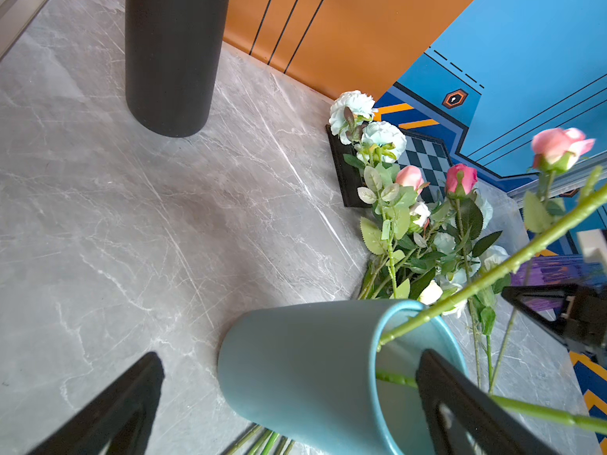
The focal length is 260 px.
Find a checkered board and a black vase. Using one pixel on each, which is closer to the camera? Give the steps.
Checkered board: at (424, 155), depth ≈ 55.6 cm
Black vase: at (175, 16), depth ≈ 22.4 cm
Depths: 22.4 < 55.6
Closer: black vase
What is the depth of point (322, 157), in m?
0.463
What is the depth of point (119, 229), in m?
0.280
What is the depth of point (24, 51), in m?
0.298
